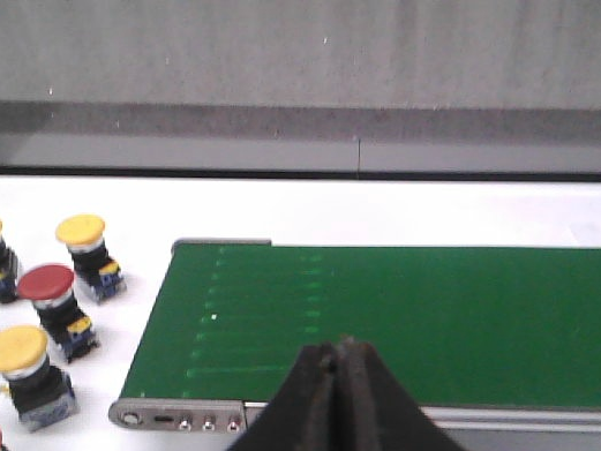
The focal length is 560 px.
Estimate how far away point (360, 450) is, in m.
0.08
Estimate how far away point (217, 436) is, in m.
0.40
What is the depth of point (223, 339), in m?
0.38
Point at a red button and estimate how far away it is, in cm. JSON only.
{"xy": [47, 282], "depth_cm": 40.7}
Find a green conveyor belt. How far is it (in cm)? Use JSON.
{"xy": [504, 328], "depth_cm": 38.2}
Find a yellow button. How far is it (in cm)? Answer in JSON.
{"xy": [16, 346], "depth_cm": 36.2}
